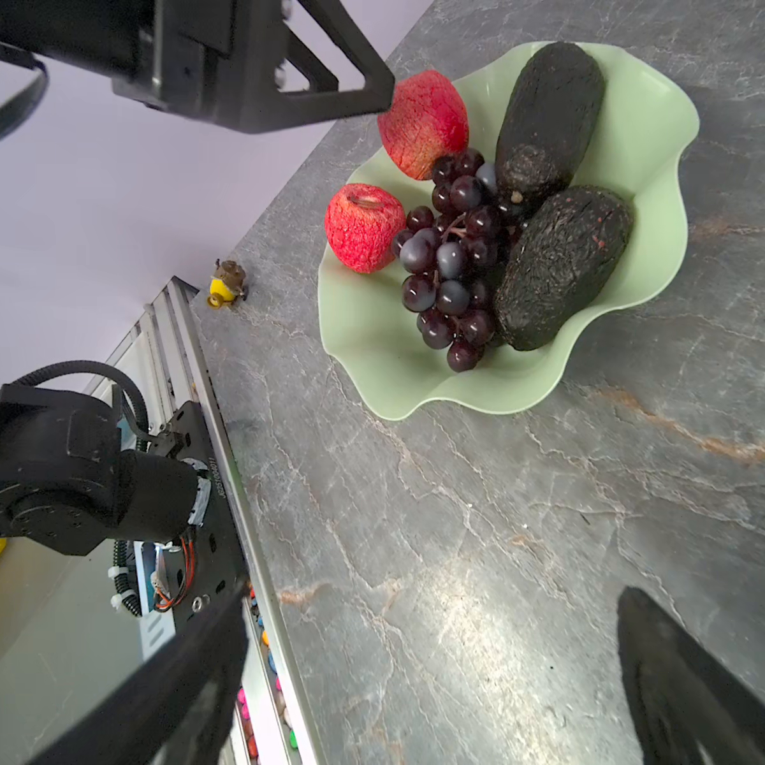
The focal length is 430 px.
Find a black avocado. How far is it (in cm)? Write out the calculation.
Location: (574, 240)
Edge pixels: (517, 243), (599, 291)
Span in the image = sqrt((599 - 517)**2 + (291 - 243)**2) = 95 px
Real span ~ 4.5 cm
Depth = focal length * real span / span in the image = 430 * 4.5 / 95 = 20.4 cm
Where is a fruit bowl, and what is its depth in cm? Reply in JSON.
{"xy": [400, 373], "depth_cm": 25.4}
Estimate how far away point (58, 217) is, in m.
0.487
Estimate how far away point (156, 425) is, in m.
0.463
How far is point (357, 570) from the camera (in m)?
0.271
